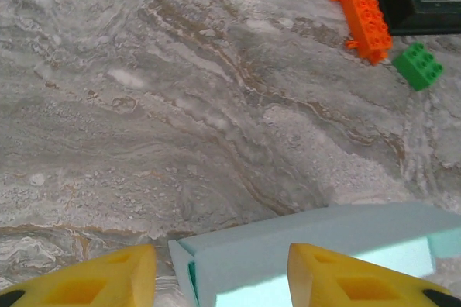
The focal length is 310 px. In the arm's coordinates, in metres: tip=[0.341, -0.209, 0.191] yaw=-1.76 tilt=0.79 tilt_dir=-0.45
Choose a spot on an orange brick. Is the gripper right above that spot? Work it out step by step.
Orange brick: pixel (363, 15)
Where the gripper would land: (172, 250)
Offset right in the image ≈ 0.202 m
Offset up in the image ≈ 0.251 m
Image right, in the arm's axes = (cos(yaw), sin(yaw)) = (cos(-1.76), sin(-1.76)) = (-0.188, -0.982)
Image up, in the arm's axes = (-sin(yaw), cos(yaw)) = (0.982, -0.188)
Move = offset right × image right + offset up × image up = 0.202 × (-0.188, -0.982) + 0.251 × (0.982, -0.188) = (0.209, -0.246) m
Goal = tip + move = (0.341, -0.209) + (0.209, -0.246) = (0.550, -0.455) m
Distance to move = √(0.209² + (-0.246)²) = 0.323 m
Lined up (within 0.02 m)? 0.323 ≥ 0.02, so no
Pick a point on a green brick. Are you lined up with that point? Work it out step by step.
Green brick: pixel (418, 65)
Where the gripper would land: (172, 250)
Offset right in the image ≈ 0.269 m
Offset up in the image ≈ 0.196 m
Image right, in the arm's axes = (cos(yaw), sin(yaw)) = (cos(-1.76), sin(-1.76)) = (-0.188, -0.982)
Image up, in the arm's axes = (-sin(yaw), cos(yaw)) = (0.982, -0.188)
Move = offset right × image right + offset up × image up = 0.269 × (-0.188, -0.982) + 0.196 × (0.982, -0.188) = (0.142, -0.301) m
Goal = tip + move = (0.341, -0.209) + (0.142, -0.301) = (0.483, -0.510) m
Distance to move = √(0.142² + (-0.301)²) = 0.333 m
Lined up (within 0.02 m)? 0.333 ≥ 0.02, so no
